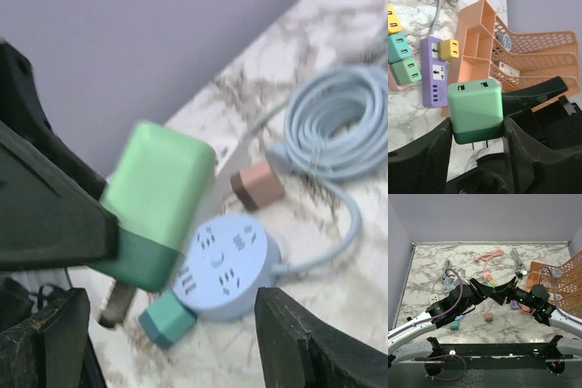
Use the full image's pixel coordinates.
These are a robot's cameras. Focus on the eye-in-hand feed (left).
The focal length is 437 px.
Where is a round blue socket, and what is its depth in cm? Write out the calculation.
Pixel: (227, 264)
Edge pixels: (208, 320), (252, 216)
Apparent size = √((252 - 208)² + (320 - 216)²) = 113 px
Physical size ≈ 11.0 cm
Distance from the camera = focal length × physical size / apparent size = 437 × 11.0 / 113 = 42.5 cm
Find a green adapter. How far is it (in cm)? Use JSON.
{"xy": [156, 204], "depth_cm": 12.2}
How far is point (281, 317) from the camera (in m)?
0.112
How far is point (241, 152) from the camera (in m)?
0.512
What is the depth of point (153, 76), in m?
0.687
